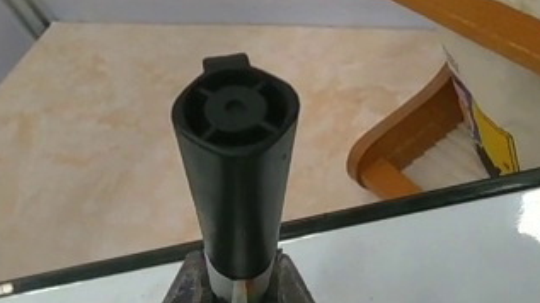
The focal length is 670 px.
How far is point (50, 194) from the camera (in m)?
0.587
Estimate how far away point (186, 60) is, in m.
0.637
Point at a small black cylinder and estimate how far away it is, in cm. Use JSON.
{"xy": [235, 116], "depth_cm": 7.5}
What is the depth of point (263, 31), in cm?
62.0
